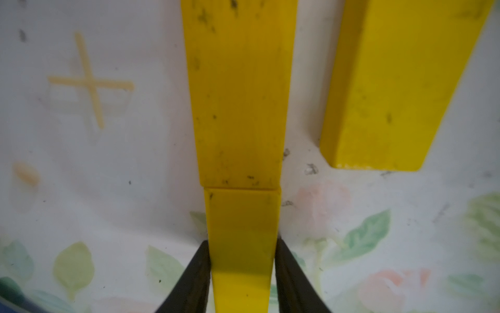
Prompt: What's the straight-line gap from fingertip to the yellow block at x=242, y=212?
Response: 3.8 centimeters

